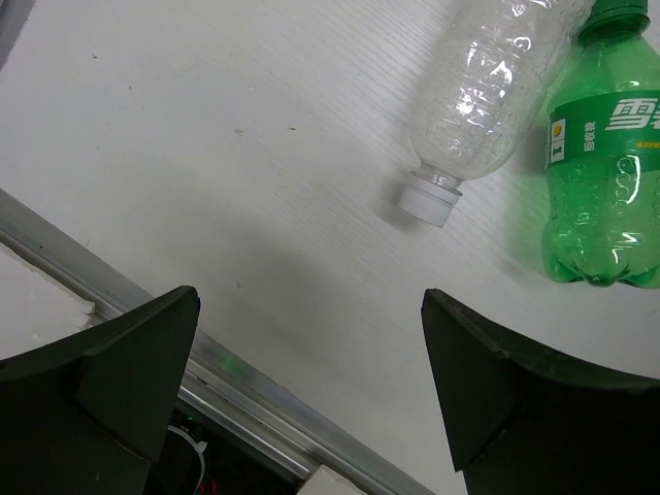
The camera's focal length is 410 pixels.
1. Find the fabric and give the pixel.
Not in frame.
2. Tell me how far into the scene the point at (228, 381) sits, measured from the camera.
32.0 centimeters.
